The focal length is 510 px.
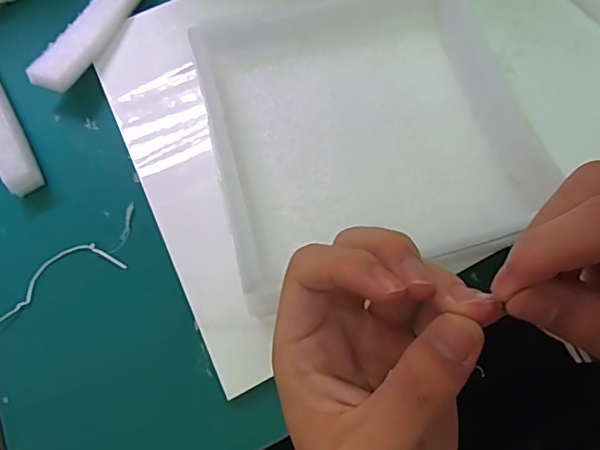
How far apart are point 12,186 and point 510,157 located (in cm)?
33.7

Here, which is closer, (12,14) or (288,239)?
(288,239)

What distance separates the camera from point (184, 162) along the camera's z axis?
37.0 cm

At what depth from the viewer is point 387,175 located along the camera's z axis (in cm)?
33.0

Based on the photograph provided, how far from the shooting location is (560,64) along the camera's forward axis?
1.178 ft

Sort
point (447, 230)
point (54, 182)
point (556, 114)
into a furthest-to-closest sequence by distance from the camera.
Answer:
point (54, 182) → point (556, 114) → point (447, 230)

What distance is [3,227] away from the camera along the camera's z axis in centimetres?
38.1

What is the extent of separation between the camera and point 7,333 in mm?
358

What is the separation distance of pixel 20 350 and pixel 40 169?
0.126 metres

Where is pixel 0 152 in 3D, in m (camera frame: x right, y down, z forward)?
(-0.202, -0.052, 0.370)

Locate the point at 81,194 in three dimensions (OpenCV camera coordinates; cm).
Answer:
(-15.3, -2.4, 38.2)

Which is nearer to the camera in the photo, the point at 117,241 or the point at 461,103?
the point at 461,103

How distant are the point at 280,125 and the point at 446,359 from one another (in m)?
0.227

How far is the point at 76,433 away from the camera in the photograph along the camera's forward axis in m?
0.339

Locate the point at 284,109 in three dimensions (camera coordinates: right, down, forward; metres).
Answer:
(-0.010, -0.082, 0.349)

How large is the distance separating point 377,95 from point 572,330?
0.758 feet

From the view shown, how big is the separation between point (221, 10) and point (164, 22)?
4.7 centimetres

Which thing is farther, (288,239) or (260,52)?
(260,52)

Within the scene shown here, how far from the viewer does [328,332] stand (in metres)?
0.194

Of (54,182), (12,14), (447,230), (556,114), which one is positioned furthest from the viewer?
(12,14)

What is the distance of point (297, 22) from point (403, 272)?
25.0 centimetres

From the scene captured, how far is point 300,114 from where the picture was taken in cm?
34.7

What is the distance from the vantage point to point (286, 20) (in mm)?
356
